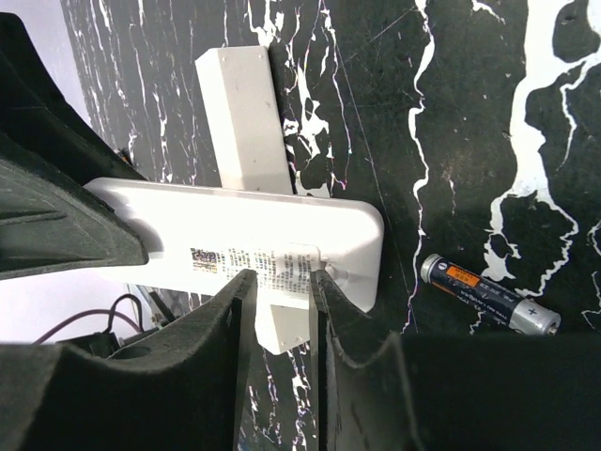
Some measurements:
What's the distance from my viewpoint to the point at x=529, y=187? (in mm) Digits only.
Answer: 110
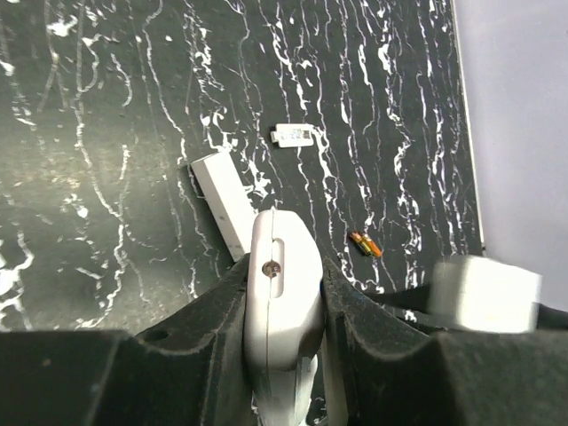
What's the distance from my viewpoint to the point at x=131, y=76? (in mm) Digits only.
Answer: 307
